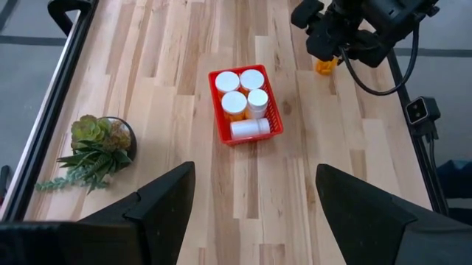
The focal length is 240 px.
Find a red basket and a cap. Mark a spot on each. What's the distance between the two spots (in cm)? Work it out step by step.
Red basket: pixel (273, 115), depth ≈ 44.5 cm
Cap: pixel (226, 82), depth ≈ 44.6 cm
Difference in the image plane ≈ 10.6 cm
Depth difference = 44.6 - 44.5 = 0.1 cm
Straight-line distance = √(difference in the image plane² + depth difference²) = √(10.6² + 0.1²) = 10.6 cm
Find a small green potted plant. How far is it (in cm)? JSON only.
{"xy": [104, 138], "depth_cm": 36.8}
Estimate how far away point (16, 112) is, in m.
1.44
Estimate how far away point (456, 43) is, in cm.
171.7
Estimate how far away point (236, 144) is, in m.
0.47
